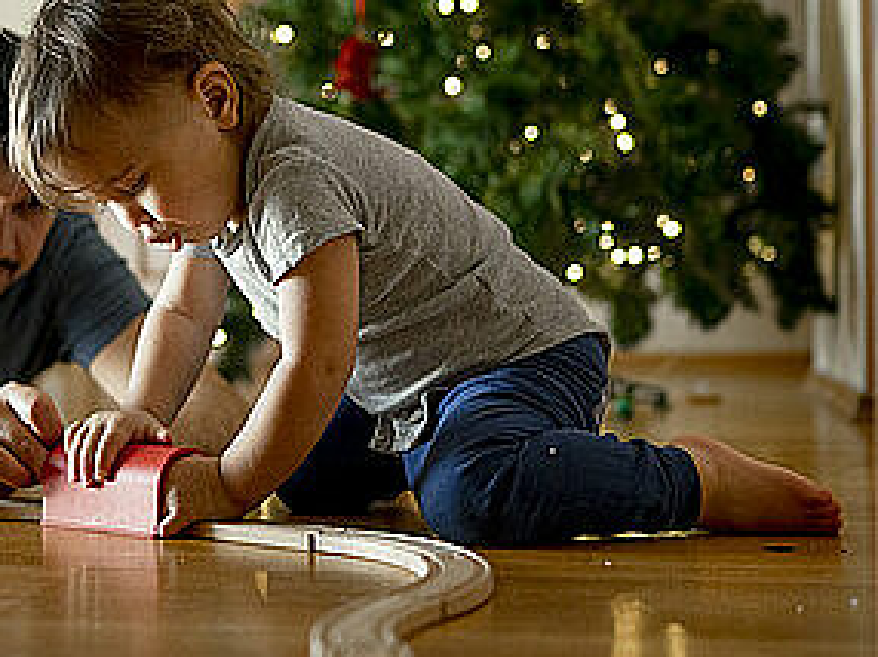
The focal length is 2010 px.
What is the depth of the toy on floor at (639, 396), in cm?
341.5
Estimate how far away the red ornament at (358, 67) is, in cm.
333.0
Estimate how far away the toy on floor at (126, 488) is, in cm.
164.6
